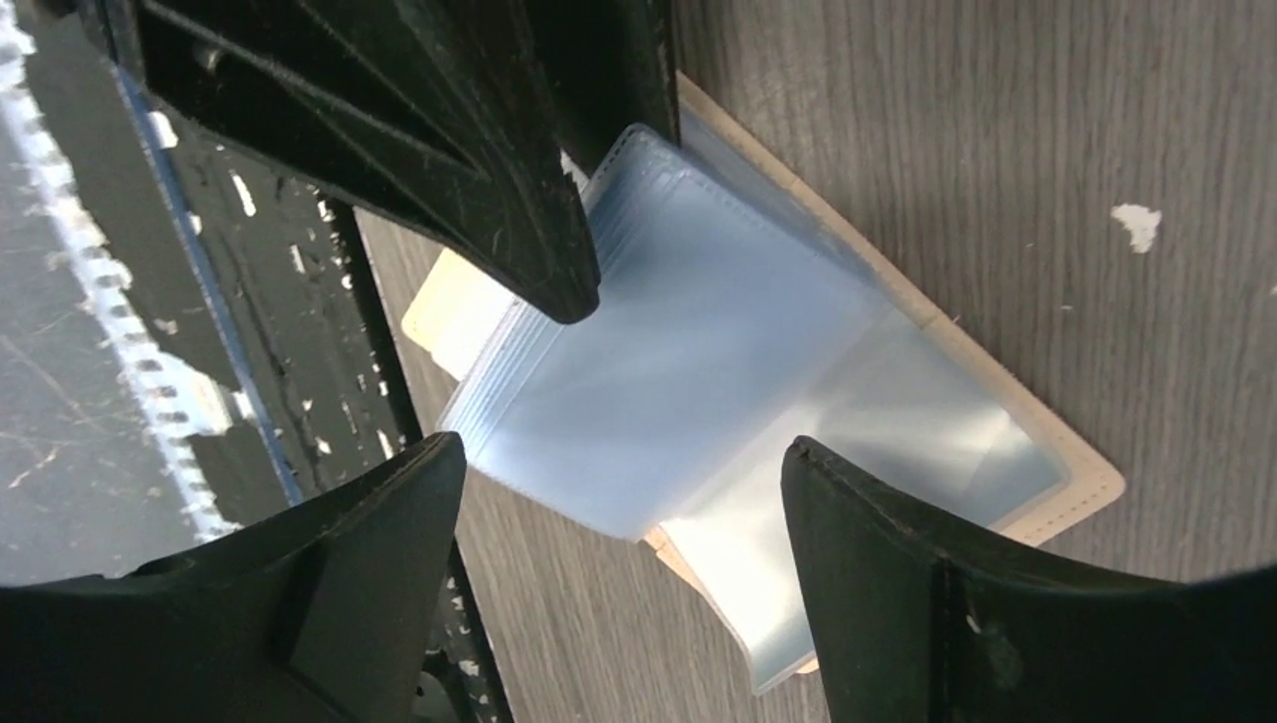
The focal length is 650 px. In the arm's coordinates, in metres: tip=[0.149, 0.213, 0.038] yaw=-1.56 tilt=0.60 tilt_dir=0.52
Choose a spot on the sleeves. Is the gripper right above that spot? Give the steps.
Sleeves: pixel (708, 347)
Going straight down, the gripper lands at: (625, 438)
Offset right in the image ≈ 0.018 m
Offset up in the image ≈ 0.025 m
Image right, in the arm's axes = (cos(yaw), sin(yaw)) = (cos(-1.56), sin(-1.56)) = (0.011, -1.000)
Image up, in the arm's axes = (-sin(yaw), cos(yaw)) = (1.000, 0.011)
Move = offset right * image right + offset up * image up = 0.018 * (0.011, -1.000) + 0.025 * (1.000, 0.011) = (0.025, -0.018) m
Goal = tip + move = (0.149, 0.213) + (0.025, -0.018) = (0.174, 0.195) m
Length of the move = sqrt(0.025^2 + (-0.018)^2) = 0.031 m
Lined up (within 0.02 m)? 0.031 >= 0.02, so no
